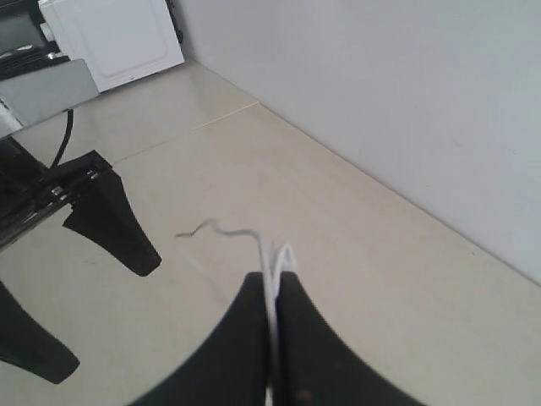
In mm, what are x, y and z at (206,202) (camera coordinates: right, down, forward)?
(-105, 26, 696)

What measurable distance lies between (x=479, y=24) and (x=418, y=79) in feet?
0.350

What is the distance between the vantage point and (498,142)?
434 mm

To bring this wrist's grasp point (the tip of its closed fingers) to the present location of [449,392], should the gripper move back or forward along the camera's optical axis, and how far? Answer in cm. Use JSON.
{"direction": "forward", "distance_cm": 27.7}

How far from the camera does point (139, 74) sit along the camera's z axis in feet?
3.938

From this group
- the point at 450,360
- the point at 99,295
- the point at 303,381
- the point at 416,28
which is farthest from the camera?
the point at 99,295

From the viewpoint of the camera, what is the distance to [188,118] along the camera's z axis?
0.956 metres

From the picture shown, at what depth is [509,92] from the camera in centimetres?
39.8

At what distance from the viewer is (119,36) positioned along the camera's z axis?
3.723 ft

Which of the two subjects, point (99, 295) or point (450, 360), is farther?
point (99, 295)

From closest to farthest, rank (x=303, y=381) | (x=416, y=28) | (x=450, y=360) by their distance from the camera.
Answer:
(x=303, y=381), (x=450, y=360), (x=416, y=28)

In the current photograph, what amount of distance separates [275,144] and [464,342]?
480 millimetres

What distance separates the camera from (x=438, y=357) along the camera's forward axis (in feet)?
1.394

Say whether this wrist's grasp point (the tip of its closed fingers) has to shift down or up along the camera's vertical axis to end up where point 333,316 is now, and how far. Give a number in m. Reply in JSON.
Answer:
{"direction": "down", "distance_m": 0.115}

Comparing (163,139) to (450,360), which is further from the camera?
(163,139)

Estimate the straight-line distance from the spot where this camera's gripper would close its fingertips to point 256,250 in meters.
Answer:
0.468

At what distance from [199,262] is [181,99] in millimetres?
581

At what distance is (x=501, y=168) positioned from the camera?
445 millimetres

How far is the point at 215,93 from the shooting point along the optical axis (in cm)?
104.0

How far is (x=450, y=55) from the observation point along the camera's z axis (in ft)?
1.444

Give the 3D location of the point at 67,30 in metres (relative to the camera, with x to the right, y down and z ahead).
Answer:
(-0.513, -0.399, 1.069)

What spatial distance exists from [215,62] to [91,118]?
0.349 metres

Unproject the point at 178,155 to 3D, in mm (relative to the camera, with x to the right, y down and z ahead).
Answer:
(-182, -64, 836)

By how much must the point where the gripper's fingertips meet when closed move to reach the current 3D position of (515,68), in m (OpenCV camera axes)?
(0.221, -0.142, 0.262)

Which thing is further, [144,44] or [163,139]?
[144,44]

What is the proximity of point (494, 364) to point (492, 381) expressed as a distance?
0.019 meters

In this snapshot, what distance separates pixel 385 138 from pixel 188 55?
0.880 metres
